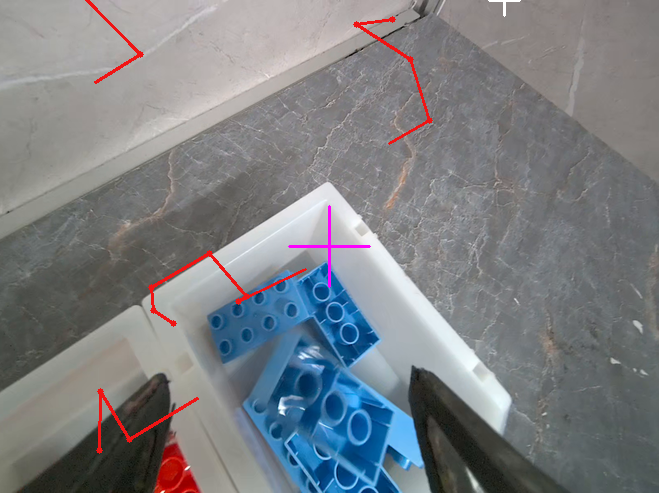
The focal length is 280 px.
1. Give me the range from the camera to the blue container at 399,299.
About 15.2 cm
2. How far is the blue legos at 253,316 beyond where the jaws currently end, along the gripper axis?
About 7.5 cm
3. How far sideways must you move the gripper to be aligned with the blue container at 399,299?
6.0 cm to the right
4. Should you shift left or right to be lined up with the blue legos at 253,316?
Left
